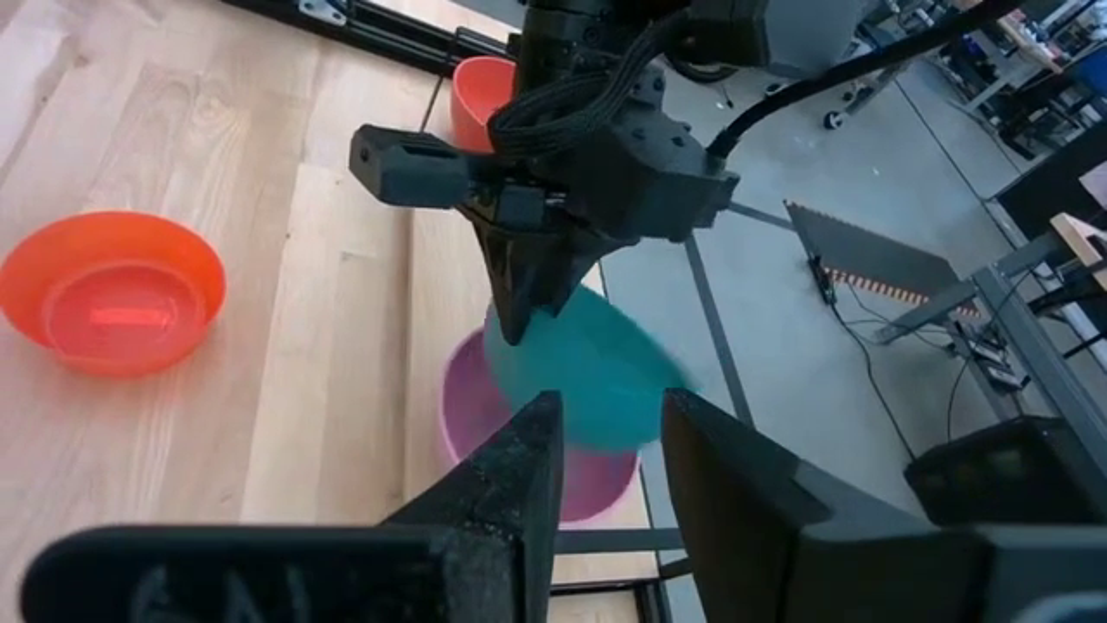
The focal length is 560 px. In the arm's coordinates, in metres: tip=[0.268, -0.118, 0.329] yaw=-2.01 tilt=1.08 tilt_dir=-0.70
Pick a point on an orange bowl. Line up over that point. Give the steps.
Orange bowl: at (113, 282)
Spot straight below the gripper: below the picture
Offset right in the picture ≈ -0.206 m
Offset up in the picture ≈ 0.209 m
Picture right, in the arm's axes = (cos(yaw), sin(yaw)) = (cos(-2.01), sin(-2.01)) = (-0.425, -0.905)
Picture up, in the arm's axes = (-sin(yaw), cos(yaw)) = (0.905, -0.425)
Move = offset right × picture right + offset up × picture up = -0.206 × (-0.425, -0.905) + 0.209 × (0.905, -0.425) = (0.277, 0.098) m
Goal = tip + move = (0.268, -0.118) + (0.277, 0.098) = (0.545, -0.020) m
Length of the move = √(0.277² + 0.098²) = 0.294 m
Lined up before moving (within 0.02 m)? 0.294 ≥ 0.02, so no
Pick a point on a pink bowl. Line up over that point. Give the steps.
Pink bowl: at (467, 381)
Spot straight below the gripper: below the picture
Offset right in the picture ≈ 0.039 m
Offset up in the picture ≈ 0.145 m
Picture right, in the arm's axes = (cos(yaw), sin(yaw)) = (cos(-2.01), sin(-2.01)) = (-0.425, -0.905)
Picture up, in the arm's axes = (-sin(yaw), cos(yaw)) = (0.905, -0.425)
Move = offset right × picture right + offset up × picture up = 0.039 × (-0.425, -0.905) + 0.145 × (0.905, -0.425) = (0.115, -0.097) m
Goal = tip + move = (0.268, -0.118) + (0.115, -0.097) = (0.383, -0.215) m
Length of the move = √(0.115² + (-0.097)²) = 0.150 m
Lined up before moving (within 0.02 m)? 0.150 ≥ 0.02, so no
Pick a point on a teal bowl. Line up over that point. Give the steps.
Teal bowl: at (585, 353)
Spot straight below the gripper: below the picture
Offset right in the picture ≈ 0.070 m
Offset up in the picture ≈ 0.114 m
Picture right, in the arm's axes = (cos(yaw), sin(yaw)) = (cos(-2.01), sin(-2.01)) = (-0.425, -0.905)
Picture up, in the arm's axes = (-sin(yaw), cos(yaw)) = (0.905, -0.425)
Move = offset right × picture right + offset up × picture up = 0.070 × (-0.425, -0.905) + 0.114 × (0.905, -0.425) = (0.073, -0.112) m
Goal = tip + move = (0.268, -0.118) + (0.073, -0.112) = (0.341, -0.230) m
Length of the move = √(0.073² + (-0.112)²) = 0.134 m
Lined up before moving (within 0.02 m)? 0.134 ≥ 0.02, so no
